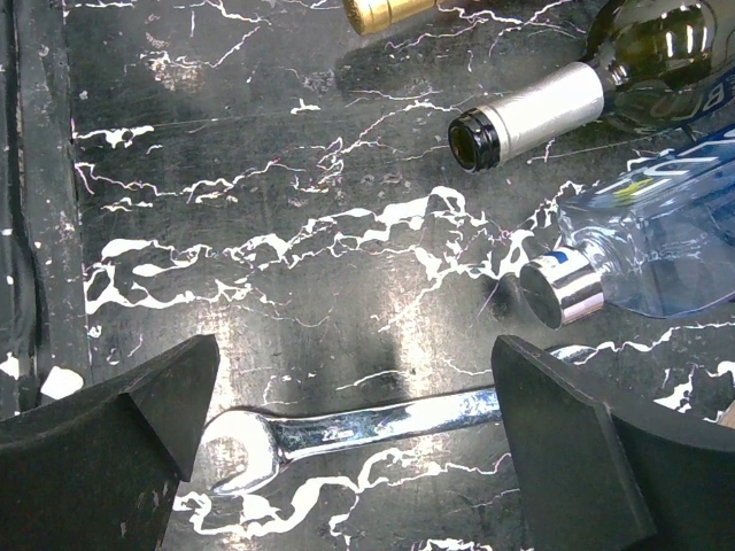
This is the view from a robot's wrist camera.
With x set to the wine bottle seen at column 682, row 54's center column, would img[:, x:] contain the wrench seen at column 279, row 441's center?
no
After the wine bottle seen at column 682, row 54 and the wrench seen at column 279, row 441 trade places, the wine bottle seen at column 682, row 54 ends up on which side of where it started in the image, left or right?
left
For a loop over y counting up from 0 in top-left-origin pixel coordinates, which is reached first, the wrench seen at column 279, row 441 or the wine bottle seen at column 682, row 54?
the wine bottle
